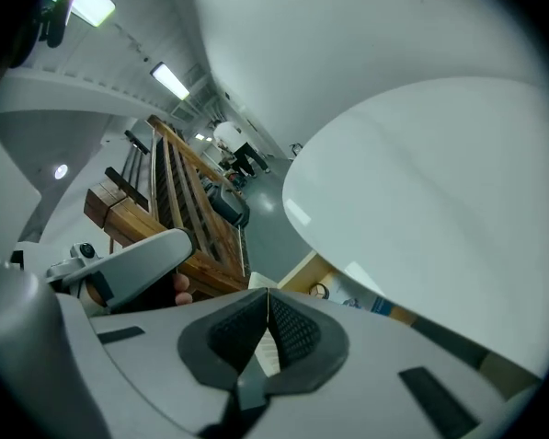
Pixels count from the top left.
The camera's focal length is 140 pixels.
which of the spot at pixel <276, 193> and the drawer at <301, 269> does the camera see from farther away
the spot at pixel <276, 193>
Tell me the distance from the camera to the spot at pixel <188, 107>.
about 2.37 m
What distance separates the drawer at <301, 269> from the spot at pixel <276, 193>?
about 2.00 m
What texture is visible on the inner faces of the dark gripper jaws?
The inner faces have a ridged, grid-like texture.
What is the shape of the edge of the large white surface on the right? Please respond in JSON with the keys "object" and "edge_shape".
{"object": "large white surface", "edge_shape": "curved"}
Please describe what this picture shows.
A wide-angle, tilted view from a gripper shows an indoor room with a white rounded surface, an open compartment holding small items, a wooden slatted structure, and a person in a light top and dark trousers in the background.
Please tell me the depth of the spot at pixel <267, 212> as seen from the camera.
about 2.06 m
